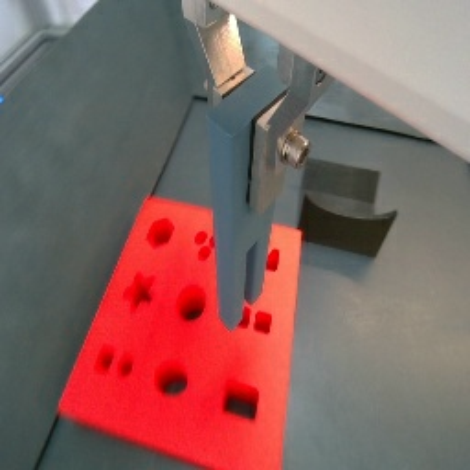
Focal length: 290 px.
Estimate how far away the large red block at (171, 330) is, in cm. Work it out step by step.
Physical size: about 22.5 cm
Opposite edges: (97, 313), (289, 357)
Apparent size = sqrt((289 - 97)^2 + (357 - 313)^2) = 197 px
Depth = focal length * physical size / apparent size = 290 * 22.5 / 197 = 33.1 cm
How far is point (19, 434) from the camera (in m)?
0.303
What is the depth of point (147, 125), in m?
0.504
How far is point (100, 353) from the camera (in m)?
0.320
